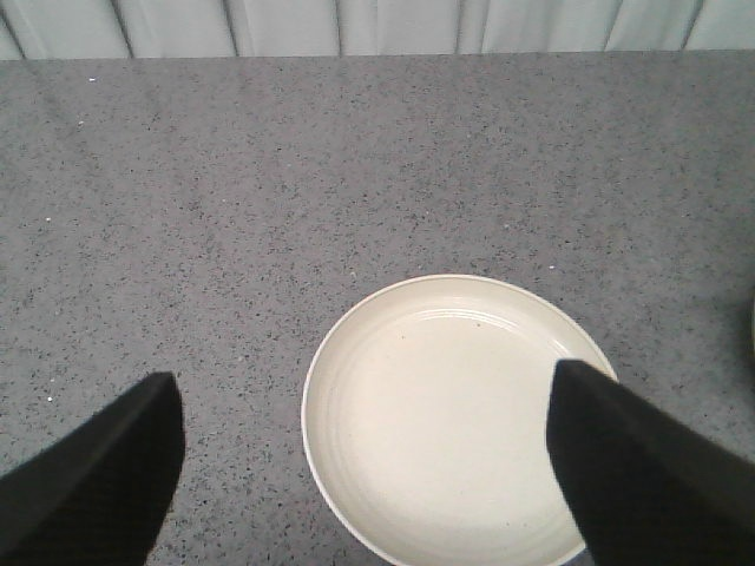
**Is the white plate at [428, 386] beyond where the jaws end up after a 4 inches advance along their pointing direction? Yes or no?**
yes

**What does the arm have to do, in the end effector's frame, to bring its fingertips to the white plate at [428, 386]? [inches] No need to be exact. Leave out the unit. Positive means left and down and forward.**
-2, 6, 9

